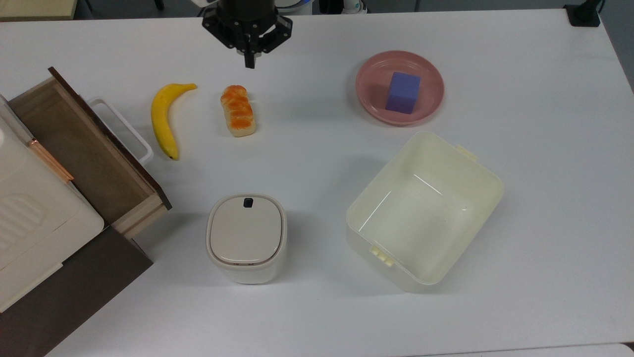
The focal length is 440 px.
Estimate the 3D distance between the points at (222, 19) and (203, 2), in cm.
11.5
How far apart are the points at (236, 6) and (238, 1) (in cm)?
1.0
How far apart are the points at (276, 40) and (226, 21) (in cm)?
7.3
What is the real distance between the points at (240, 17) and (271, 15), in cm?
5.0
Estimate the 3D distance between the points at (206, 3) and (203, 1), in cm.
0.5
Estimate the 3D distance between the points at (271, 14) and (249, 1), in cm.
5.7
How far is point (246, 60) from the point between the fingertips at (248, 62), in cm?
1.7
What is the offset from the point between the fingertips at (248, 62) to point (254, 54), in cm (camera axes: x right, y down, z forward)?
1.3, -0.5, -3.0
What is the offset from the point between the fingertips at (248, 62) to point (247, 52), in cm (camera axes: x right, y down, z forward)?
0.4, -0.6, -3.6
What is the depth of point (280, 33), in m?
0.620
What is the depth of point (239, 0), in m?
0.537
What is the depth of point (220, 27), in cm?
63.3
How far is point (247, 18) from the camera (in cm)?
56.5
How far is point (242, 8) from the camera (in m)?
0.549
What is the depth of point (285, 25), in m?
0.622
